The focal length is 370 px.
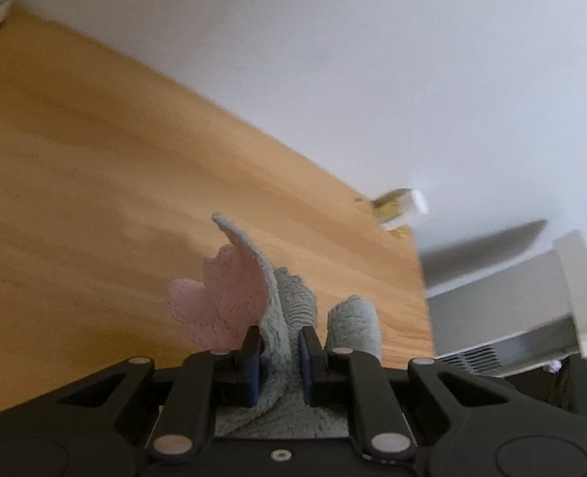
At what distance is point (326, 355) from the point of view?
10.9 cm

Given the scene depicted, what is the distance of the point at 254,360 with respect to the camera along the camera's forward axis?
102 millimetres

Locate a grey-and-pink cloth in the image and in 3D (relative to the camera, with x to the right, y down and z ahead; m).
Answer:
(253, 297), at (-0.016, 0.024, 0.150)

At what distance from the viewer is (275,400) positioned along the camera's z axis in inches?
4.55

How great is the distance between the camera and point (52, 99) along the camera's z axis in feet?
0.775

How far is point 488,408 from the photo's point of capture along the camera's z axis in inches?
2.51

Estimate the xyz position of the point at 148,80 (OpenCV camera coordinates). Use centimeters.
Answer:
(-13.6, -15.1, 31.8)

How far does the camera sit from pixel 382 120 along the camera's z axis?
40.8 cm

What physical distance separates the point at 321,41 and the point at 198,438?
34.2 centimetres

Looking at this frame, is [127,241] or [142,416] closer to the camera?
[142,416]

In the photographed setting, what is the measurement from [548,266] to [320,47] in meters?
0.527

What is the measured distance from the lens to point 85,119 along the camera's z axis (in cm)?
25.5

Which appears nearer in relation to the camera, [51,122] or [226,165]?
[51,122]

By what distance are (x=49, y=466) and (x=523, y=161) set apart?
58.5 centimetres

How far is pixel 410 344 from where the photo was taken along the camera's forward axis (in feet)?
1.583

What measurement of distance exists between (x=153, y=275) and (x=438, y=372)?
0.218m

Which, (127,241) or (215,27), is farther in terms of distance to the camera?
(215,27)

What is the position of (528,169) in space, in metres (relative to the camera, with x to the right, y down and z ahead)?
(0.354, -0.105, 0.480)
